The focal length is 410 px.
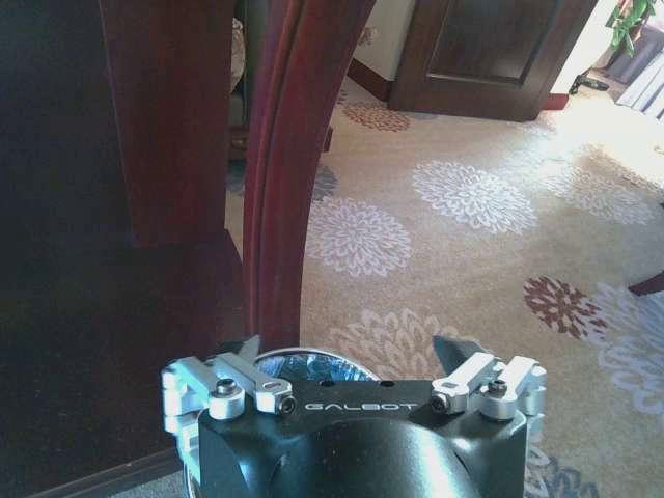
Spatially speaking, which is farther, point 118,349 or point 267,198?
point 118,349

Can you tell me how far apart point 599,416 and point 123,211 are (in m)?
0.994

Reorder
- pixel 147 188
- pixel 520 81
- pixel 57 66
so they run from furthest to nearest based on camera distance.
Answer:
pixel 520 81 → pixel 147 188 → pixel 57 66

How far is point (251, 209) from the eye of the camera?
433 mm

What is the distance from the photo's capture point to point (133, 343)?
65.0 cm

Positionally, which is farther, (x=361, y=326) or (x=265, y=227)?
(x=361, y=326)

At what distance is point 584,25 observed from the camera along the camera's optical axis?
1.856 meters

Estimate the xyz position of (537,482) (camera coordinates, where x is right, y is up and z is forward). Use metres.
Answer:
(0.351, -0.388, 0.671)

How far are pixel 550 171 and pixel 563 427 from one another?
47.56 inches

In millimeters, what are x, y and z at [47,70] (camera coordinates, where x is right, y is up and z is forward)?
(-389, 251, 558)

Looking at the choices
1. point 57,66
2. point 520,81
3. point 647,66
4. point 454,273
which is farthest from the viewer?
point 647,66

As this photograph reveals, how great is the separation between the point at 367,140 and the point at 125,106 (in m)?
1.045

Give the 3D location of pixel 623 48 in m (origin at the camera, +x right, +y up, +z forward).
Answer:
(1.985, 1.364, 2.709)

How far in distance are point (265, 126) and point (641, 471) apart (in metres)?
0.876

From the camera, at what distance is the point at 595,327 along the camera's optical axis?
992mm

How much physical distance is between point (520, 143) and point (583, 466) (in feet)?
4.867

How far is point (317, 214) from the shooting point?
1.113 metres

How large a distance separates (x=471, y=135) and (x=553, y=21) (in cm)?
63.1

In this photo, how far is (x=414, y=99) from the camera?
1.848 metres

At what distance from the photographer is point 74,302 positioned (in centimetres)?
68.1

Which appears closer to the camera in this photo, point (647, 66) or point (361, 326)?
point (361, 326)

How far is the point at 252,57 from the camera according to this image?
3.102 feet

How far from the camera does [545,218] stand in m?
1.357
